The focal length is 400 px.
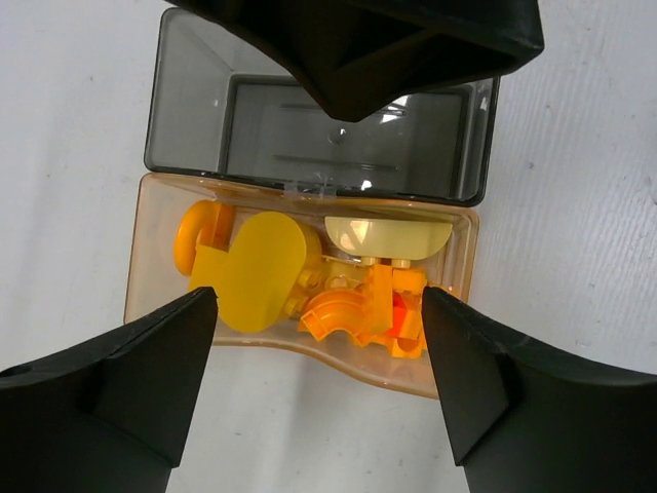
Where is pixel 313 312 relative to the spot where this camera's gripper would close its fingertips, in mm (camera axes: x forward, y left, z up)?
(62, 4, -16)

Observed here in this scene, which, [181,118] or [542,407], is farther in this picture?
[181,118]

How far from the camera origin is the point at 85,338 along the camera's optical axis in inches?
11.05

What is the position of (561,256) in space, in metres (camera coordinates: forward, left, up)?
(0.213, -0.123, -0.002)

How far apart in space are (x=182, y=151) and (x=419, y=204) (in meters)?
0.132

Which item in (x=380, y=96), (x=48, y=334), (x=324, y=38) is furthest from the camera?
(x=48, y=334)

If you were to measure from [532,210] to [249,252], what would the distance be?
15.2cm

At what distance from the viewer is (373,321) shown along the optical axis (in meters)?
0.197

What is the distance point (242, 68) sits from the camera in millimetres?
248

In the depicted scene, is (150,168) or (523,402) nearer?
(523,402)

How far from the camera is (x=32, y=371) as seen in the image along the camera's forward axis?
0.075 meters

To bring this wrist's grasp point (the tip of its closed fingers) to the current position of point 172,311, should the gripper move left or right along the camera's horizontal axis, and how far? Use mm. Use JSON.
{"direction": "left", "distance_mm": 40}

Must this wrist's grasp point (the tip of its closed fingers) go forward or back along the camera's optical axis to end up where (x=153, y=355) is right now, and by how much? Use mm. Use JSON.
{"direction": "back", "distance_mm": 49}

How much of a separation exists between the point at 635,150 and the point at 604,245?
51 millimetres

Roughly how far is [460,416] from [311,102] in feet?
0.644

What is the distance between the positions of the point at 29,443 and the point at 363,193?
0.487 feet

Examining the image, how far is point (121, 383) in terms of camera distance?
85mm

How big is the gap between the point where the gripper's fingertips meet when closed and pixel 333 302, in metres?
0.064

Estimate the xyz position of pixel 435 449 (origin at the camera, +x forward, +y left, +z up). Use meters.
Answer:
(0.228, -0.060, -0.113)

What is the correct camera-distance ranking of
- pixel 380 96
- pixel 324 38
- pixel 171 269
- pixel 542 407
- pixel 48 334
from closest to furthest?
pixel 542 407
pixel 324 38
pixel 380 96
pixel 171 269
pixel 48 334

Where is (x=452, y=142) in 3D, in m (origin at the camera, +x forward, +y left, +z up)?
(0.224, -0.068, 0.062)

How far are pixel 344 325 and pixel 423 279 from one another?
4.7 cm

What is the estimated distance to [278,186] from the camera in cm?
20.1

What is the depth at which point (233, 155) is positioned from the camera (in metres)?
0.254

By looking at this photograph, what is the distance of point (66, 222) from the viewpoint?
0.931ft

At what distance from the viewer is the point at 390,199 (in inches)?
6.91
